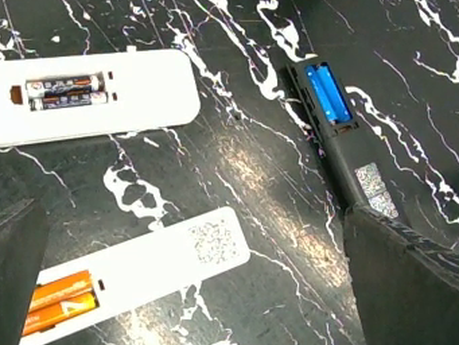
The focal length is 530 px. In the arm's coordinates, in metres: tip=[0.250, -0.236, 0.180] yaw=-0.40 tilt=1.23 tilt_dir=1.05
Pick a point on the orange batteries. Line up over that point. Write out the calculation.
Orange batteries: pixel (63, 307)
Where the gripper would land: (104, 270)
Gap right in the image ≈ -0.020 m
Gap up in the image ≈ -0.019 m
Image right, in the arm's axes = (cos(yaw), sin(yaw)) = (cos(-0.40), sin(-0.40)) = (0.921, -0.389)
Image up, in the arm's axes = (-sin(yaw), cos(yaw)) = (0.389, 0.921)
Move = gap right × image right + gap up × image up = -0.020 × (0.921, -0.389) + (-0.019) × (0.389, 0.921) = (-0.026, -0.010) m
New position = tip + move = (0.250, -0.236) + (-0.026, -0.010) = (0.224, -0.246) m
Distance to move = √((-0.026)² + (-0.010)²) = 0.028 m
Lined up to begin with (within 0.02 m)? 0.028 ≥ 0.02, so no
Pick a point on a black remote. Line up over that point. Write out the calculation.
Black remote: pixel (347, 143)
Where the gripper would land: (104, 270)
Gap right in the image ≈ 0.164 m
Gap up in the image ≈ 0.094 m
Image right, in the arm's axes = (cos(yaw), sin(yaw)) = (cos(-0.40), sin(-0.40)) = (0.921, -0.389)
Image up, in the arm's axes = (-sin(yaw), cos(yaw)) = (0.389, 0.921)
Move = gap right × image right + gap up × image up = 0.164 × (0.921, -0.389) + 0.094 × (0.389, 0.921) = (0.188, 0.023) m
New position = tip + move = (0.250, -0.236) + (0.188, 0.023) = (0.438, -0.213) m
Distance to move = √(0.188² + 0.023²) = 0.189 m
Lined up to begin with (within 0.02 m)? 0.189 ≥ 0.02, so no
